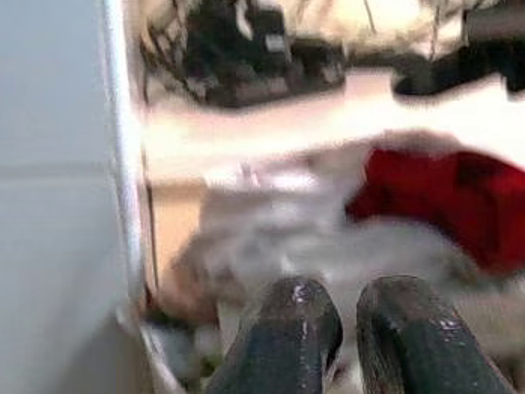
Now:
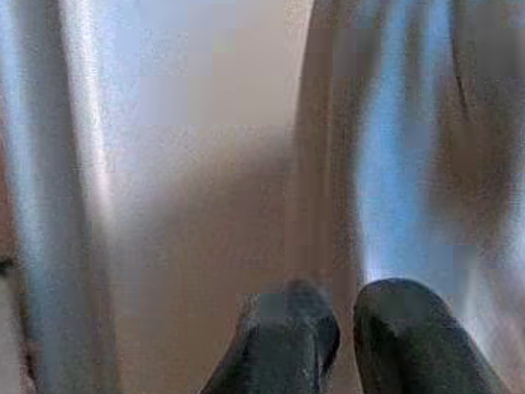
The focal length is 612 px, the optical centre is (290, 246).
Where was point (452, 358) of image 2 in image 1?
on the gripper
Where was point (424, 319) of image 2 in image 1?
on the gripper
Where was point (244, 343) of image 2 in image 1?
on the gripper
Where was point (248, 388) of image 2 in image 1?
on the gripper
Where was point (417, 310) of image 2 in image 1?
on the gripper
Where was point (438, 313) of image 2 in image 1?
on the gripper
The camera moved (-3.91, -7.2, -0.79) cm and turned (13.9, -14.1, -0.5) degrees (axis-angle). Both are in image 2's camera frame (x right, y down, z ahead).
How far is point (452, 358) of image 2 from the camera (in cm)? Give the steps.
Same point in image 1: it moves with the camera, so can't triangulate
Depth: about 7.0 cm
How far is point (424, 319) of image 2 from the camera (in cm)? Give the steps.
Same point in image 1: it moves with the camera, so can't triangulate
Depth: about 7.8 cm
